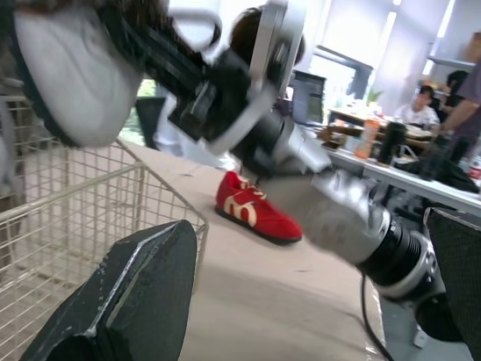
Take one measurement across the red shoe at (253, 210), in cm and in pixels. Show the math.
Real size ≈ 15.1 cm
Opposite edges: (218, 187), (298, 241)
Size in the image = √((298 - 218)² + (241 - 187)²) = 97 px
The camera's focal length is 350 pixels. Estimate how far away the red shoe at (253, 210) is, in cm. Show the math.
Distance = focal length · real size / size in the image = 350 · 15.1 / 97 = 54.5 cm
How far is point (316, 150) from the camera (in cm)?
26.6
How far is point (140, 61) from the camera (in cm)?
20.4
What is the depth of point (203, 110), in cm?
21.0
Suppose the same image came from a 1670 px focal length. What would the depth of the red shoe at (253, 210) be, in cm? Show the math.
Distance = focal length · real size / size in the image = 1670 · 15.1 / 97 = 260.0 cm
